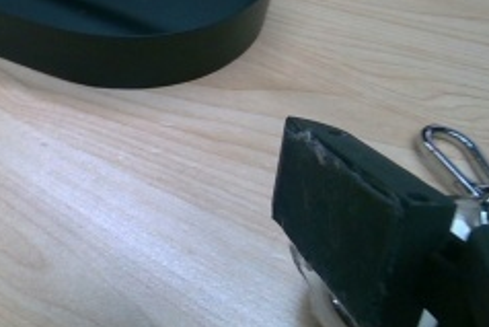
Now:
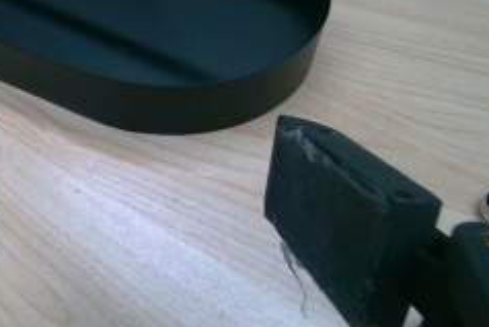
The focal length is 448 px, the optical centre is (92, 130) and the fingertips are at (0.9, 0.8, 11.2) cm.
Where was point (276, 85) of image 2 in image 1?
[231, 38]
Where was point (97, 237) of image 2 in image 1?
[66, 185]
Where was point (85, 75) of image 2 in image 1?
[48, 30]
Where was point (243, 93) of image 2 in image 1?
[201, 47]
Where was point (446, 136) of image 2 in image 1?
[385, 82]
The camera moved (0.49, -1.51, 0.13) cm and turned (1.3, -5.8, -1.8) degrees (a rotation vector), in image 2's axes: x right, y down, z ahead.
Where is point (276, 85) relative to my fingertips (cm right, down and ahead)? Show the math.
Match in image 1: (231, 38)
Lens distortion: small
Without the rotation = (231, 38) rotated by (-1.3, 5.8, 1.8) degrees = (285, 51)
Parallax in y = 51 - 85 = -34 px
Pixels from centre = 51 - 130 = -79 px
Depth = (focal length × move down - pixels from centre × move ahead) / parallax = (448 × (-1.51) - (-79) × 0.13) / (-34) = (-676.48 - (-10.27)) / (-34) = -666.21 / (-34) = 19.6 cm
Right of the camera = (x - centre x) × depth / focal length = (276 - 92) × 19.6 / 448 = 8.1 cm
Down from the camera = (y - centre y) × depth / focal length = (85 - 130) × 19.6 / 448 = -2.0 cm
From the fingertips = (right, down, depth) - fingertips = (8.1, -2.0, 19.6) - (0.9, 0.8, 11.2) = (7.2, -2.8, 8.4) cm
Would the fingertips close on that exact spot? no
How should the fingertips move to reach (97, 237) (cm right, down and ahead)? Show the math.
Match in image 1: (66, 185)
Lens distortion: small
Without the rotation = (66, 185) rotated by (-1.3, 5.8, 1.8) degrees = (109, 195)
Parallax in y = 195 - 237 = -42 px
Pixels from centre = 195 - 130 = 65 px
Depth = (focal length × move down - pixels from centre × move ahead) / parallax = (448 × (-1.51) - 65 × 0.13) / (-42) = (-676.48 - 8.45) / (-42) = -684.93 / (-42) = 16.3 cm
Right of the camera = (x - centre x) × depth / focal length = (97 - 92) × 16.3 / 448 = 0.2 cm
Down from the camera = (y - centre y) × depth / focal length = (237 - 130) × 16.3 / 448 = 3.9 cm
From the fingertips = (right, down, depth) - fingertips = (0.2, 3.9, 16.3) - (0.9, 0.8, 11.2) = (-0.7, 3.1, 5.1) cm
Would the fingertips close on that exact spot? no
